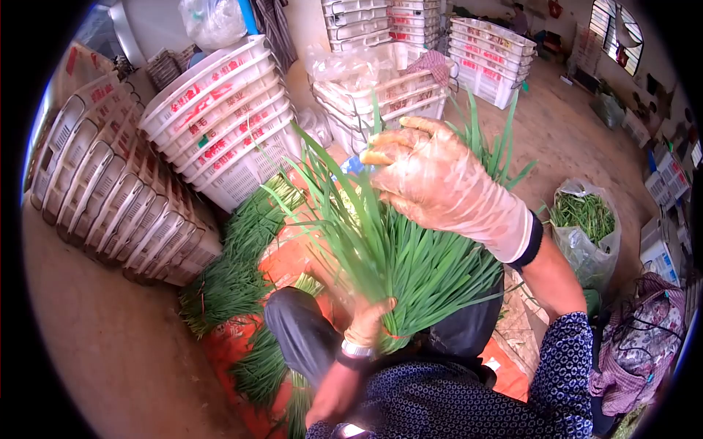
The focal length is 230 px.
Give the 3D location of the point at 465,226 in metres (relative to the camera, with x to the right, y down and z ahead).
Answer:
(0.097, 0.006, 0.205)

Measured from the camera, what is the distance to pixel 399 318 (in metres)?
0.391

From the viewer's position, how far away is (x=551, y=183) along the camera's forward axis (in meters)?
1.075

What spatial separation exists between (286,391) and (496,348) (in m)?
0.907

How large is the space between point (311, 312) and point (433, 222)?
0.430 meters

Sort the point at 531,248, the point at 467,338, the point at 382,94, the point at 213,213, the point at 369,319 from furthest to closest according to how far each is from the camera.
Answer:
the point at 213,213
the point at 382,94
the point at 467,338
the point at 369,319
the point at 531,248

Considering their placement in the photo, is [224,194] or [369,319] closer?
[369,319]

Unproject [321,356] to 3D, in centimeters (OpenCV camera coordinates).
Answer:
(-10.3, 31.6, 44.6)

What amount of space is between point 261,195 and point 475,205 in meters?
1.138

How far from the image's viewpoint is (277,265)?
38.78 inches

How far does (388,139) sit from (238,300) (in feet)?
3.210

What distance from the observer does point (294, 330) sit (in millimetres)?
466

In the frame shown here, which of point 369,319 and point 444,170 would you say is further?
point 369,319

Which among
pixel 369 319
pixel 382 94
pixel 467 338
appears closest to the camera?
pixel 369 319

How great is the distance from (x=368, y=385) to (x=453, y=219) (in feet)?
1.371

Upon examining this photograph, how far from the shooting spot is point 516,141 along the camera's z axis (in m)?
1.241

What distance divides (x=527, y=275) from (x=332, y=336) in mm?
458

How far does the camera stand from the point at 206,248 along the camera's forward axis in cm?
89.5

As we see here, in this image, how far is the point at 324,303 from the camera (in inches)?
35.20

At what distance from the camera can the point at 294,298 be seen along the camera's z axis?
1.730 ft

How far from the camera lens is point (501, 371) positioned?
0.682 metres

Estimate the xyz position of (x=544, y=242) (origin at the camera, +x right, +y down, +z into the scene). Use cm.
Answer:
(19.9, 2.5, 19.1)

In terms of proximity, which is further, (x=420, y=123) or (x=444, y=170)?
(x=420, y=123)
